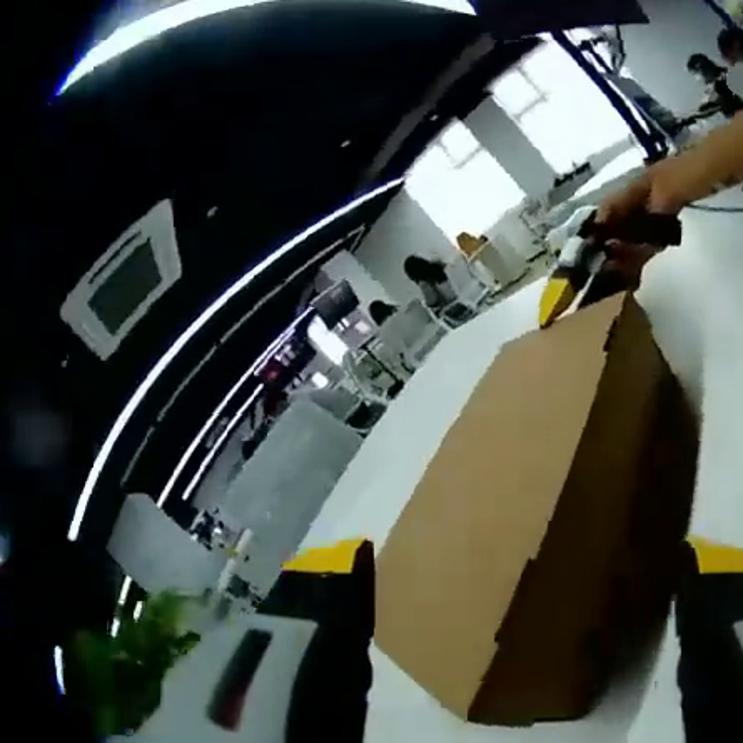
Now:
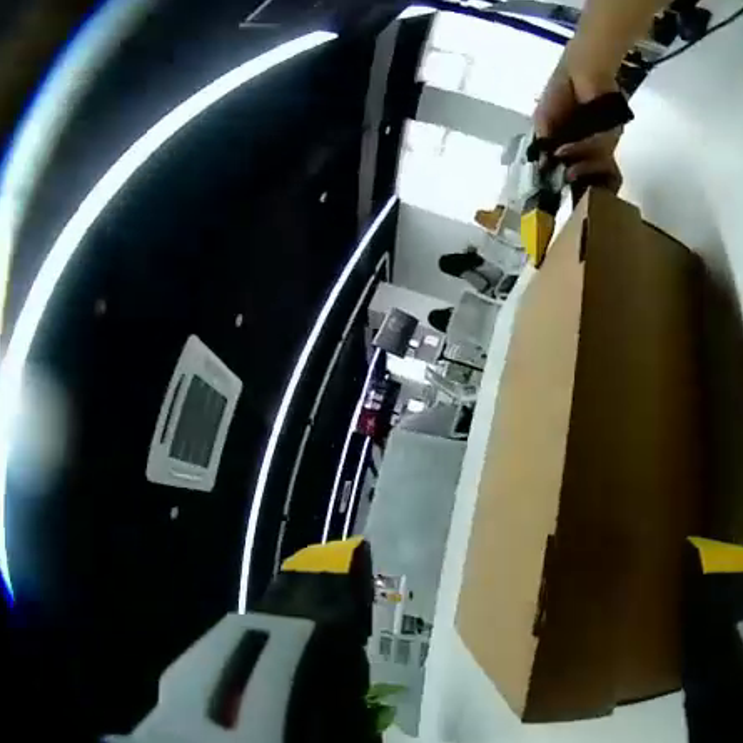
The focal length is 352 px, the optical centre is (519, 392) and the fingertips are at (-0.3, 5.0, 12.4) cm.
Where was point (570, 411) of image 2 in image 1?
[568, 470]
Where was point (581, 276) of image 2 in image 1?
[602, 364]
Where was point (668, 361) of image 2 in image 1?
[630, 462]
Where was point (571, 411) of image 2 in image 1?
[569, 471]
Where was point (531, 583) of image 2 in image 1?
[499, 592]
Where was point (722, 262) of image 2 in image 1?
[696, 392]
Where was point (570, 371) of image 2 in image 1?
[572, 439]
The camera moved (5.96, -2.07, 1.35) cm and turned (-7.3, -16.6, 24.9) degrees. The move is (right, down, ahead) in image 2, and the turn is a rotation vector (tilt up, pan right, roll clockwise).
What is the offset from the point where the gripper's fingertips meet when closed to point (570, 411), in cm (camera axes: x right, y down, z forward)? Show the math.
In image 1: (568, 470)
Lens distortion: small
With the camera's turn undone = (568, 470) rotated by (7.3, 16.6, -24.9) degrees = (697, 377)
Parallax in x = 697 − 570 = 127 px
Pixels from centre = 697 − 519 = 178 px
Depth = (focal length × move right − pixels from centre × move ahead) / parallax = (352 × 5.96 − 178 × 1.35) / 127 = (2097.92 − 240.3) / 127 = 1857.62 / 127 = 14.6 cm
Right of the camera = (x − centre x) × depth / focal length = (570 − 519) × 14.6 / 352 = 2.1 cm
Down from the camera = (y − centre y) × depth / focal length = (411 − 392) × 14.6 / 352 = 0.8 cm
From the fingertips = (right, down, depth) − fingertips = (2.1, 0.8, 14.6) − (-0.3, 5.0, 12.4) = (2.4, -4.2, 2.2) cm
If I closed now, would that point be between the fingertips? no
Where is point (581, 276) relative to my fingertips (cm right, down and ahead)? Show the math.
In image 1: (602, 364)
Lens distortion: small
With the camera's turn undone = (602, 364) rotated by (7.3, 16.6, -24.9) degrees = (688, 252)
Parallax in x = 688 − 581 = 107 px
Pixels from centre = 688 − 519 = 169 px
Depth = (focal length × move right − pixels from centre × move ahead) / parallax = (352 × 5.96 − 169 × 1.35) / 107 = (2097.92 − 228.15) / 107 = 1869.77 / 107 = 17.5 cm
Right of the camera ≈ 3.3 cm
Down from the camera ≈ -6.1 cm
From the fingertips = (right, down, depth) − fingertips = (3.3, -6.1, 17.5) − (-0.3, 5.0, 12.4) = (3.6, -11.1, 5.1) cm
If I closed now, would that point be between the fingertips? no
